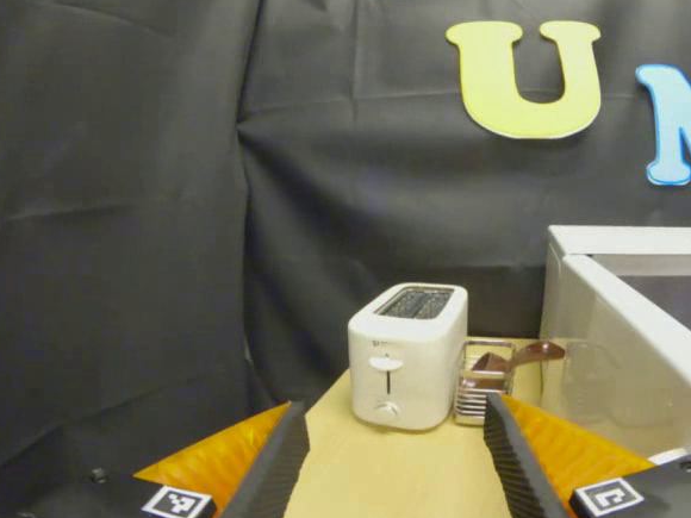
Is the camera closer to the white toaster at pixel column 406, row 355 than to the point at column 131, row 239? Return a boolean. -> True
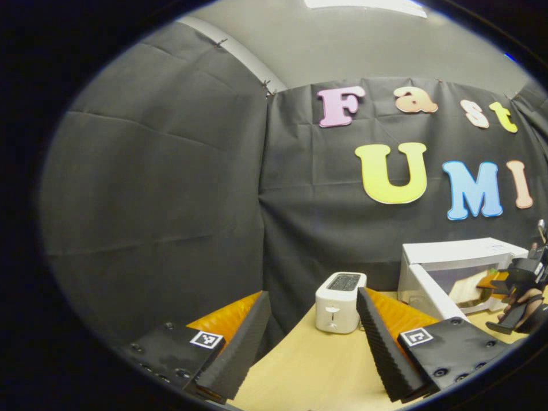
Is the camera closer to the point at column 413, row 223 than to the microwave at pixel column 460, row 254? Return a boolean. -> False
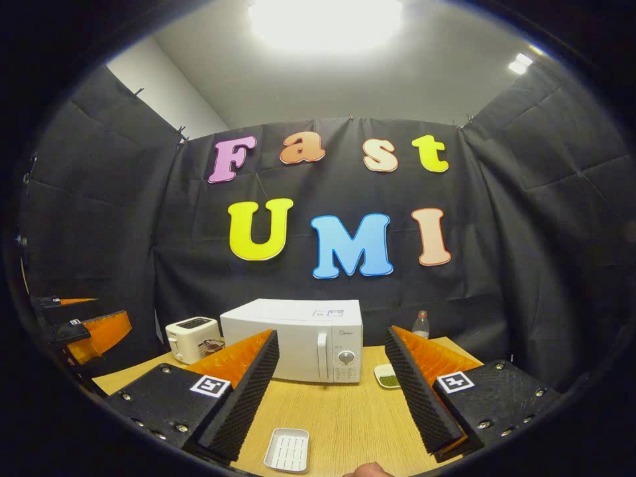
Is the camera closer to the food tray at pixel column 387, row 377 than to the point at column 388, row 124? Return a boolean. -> True
